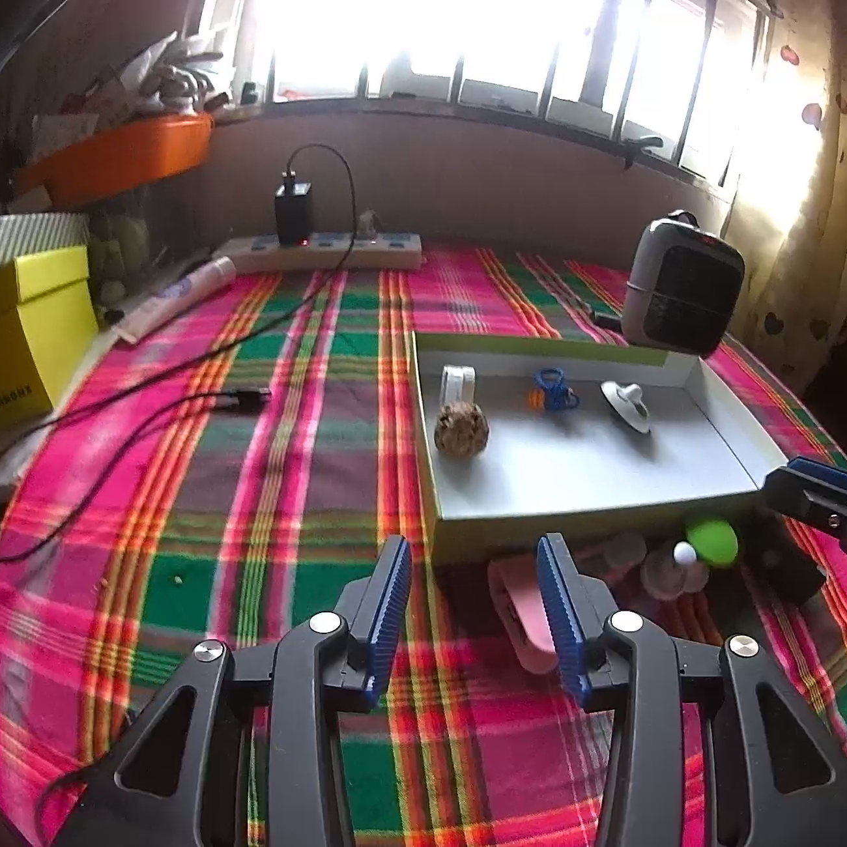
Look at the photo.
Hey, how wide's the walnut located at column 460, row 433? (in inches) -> 1.1 in
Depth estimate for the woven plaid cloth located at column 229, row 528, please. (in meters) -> 0.163 m
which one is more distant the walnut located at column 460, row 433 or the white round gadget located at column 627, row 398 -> the white round gadget
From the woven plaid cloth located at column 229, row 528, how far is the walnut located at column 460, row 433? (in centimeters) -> 12.5 cm
